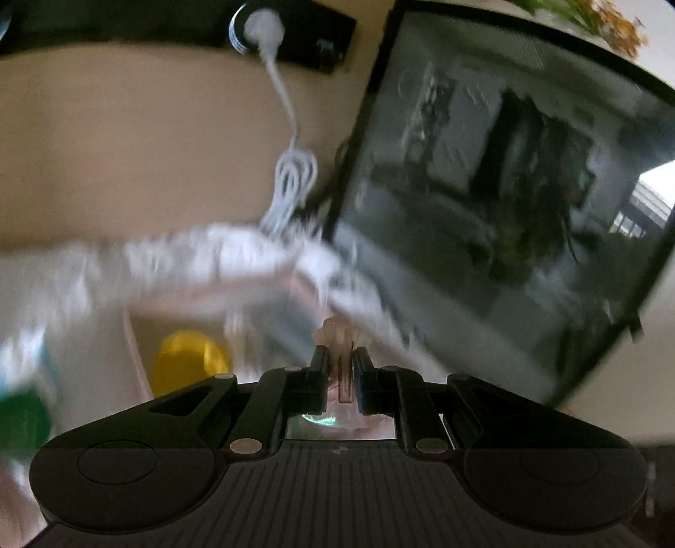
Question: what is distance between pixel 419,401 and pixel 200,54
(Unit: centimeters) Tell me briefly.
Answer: Close to 33.5 centimeters.

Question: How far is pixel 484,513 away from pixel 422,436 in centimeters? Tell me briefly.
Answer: I'd say 2.5 centimeters.

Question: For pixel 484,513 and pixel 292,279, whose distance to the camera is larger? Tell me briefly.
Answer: Pixel 292,279 sits farther back.

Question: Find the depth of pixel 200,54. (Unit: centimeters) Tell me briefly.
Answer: 23.1 centimeters from the camera.

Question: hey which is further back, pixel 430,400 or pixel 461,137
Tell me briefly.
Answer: The more distant is pixel 461,137.

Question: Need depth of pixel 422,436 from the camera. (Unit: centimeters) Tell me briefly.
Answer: About 6.4 centimeters from the camera.

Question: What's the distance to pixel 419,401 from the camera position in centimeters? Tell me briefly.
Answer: Estimated at 7.9 centimeters.

